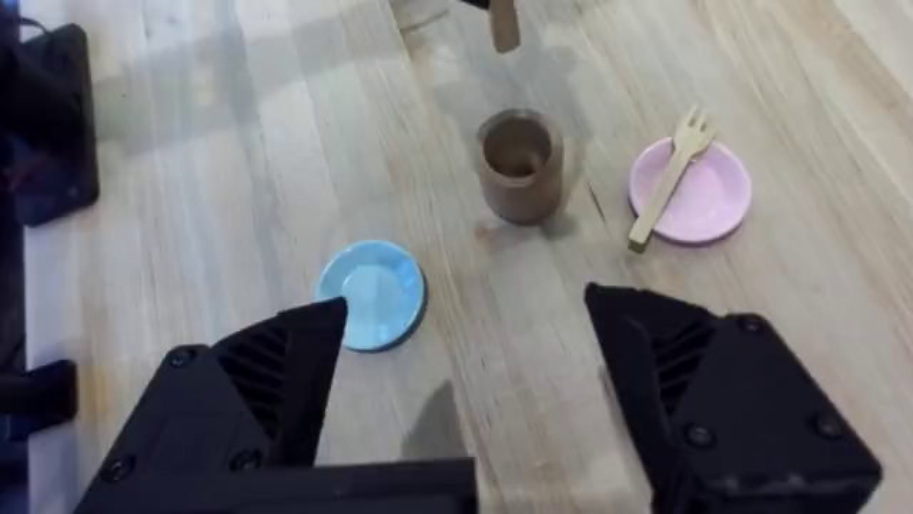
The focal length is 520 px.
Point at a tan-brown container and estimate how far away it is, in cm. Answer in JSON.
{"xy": [517, 166], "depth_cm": 38.2}
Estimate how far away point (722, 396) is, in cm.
11.3
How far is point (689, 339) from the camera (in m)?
0.13
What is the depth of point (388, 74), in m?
0.44
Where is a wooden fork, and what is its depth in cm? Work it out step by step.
Pixel: (669, 183)
Edges: (635, 252), (705, 112)
Apparent span = √((705 − 635)² + (252 − 112)²) = 157 px
Real span ≈ 11.2 cm
Depth = focal length × real span / apparent span = 520 × 11.2 / 157 = 37.1 cm
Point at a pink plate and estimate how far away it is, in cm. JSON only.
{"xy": [699, 193], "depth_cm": 35.8}
